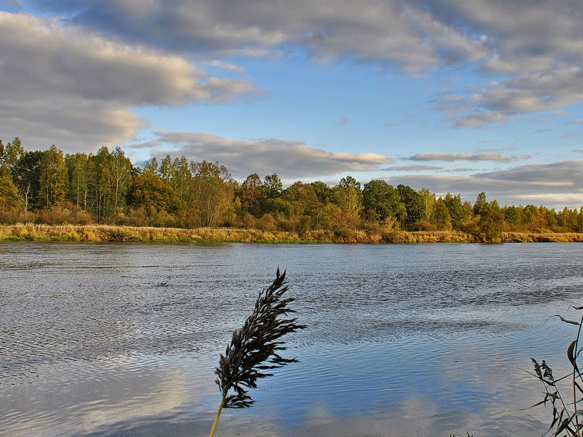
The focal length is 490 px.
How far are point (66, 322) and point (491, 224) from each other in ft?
261

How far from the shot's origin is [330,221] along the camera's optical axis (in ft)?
242

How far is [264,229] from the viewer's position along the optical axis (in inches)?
2621

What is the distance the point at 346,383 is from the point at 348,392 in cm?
36

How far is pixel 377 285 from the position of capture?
1862 cm

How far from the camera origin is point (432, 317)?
12035 mm

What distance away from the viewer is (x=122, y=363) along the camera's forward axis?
7468 mm

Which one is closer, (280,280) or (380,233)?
(280,280)

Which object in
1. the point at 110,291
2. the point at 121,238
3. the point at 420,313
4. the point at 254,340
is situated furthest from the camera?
the point at 121,238

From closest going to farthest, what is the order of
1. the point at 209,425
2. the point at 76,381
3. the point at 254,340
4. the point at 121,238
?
1. the point at 254,340
2. the point at 209,425
3. the point at 76,381
4. the point at 121,238

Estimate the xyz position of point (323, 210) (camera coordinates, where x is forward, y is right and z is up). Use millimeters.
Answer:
(76085, 4826, 1277)

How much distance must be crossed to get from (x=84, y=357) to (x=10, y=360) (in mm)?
1098

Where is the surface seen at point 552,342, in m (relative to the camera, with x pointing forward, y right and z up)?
(9.43, 4.87, -2.33)

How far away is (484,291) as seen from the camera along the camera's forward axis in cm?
1753

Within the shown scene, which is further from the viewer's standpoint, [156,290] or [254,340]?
[156,290]

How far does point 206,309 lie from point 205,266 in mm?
13964

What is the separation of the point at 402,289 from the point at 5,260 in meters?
20.5

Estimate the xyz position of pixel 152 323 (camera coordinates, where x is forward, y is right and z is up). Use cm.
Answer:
(1065, -305, -231)

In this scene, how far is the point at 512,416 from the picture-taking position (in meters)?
5.59

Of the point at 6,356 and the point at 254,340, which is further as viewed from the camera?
the point at 6,356

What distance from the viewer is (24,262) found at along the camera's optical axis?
24381 millimetres

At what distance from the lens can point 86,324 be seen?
412 inches

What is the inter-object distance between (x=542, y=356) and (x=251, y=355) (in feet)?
23.4
